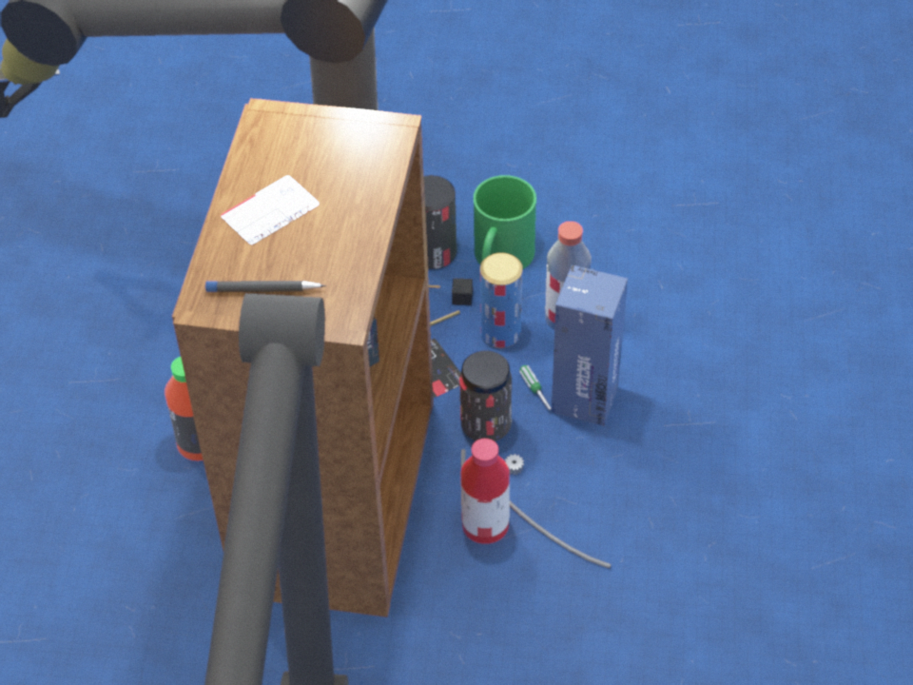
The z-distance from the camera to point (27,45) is 2.1 m.
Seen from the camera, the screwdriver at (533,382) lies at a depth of 2.3 m.
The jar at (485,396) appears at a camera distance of 2.1 m.
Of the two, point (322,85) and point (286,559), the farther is point (322,85).
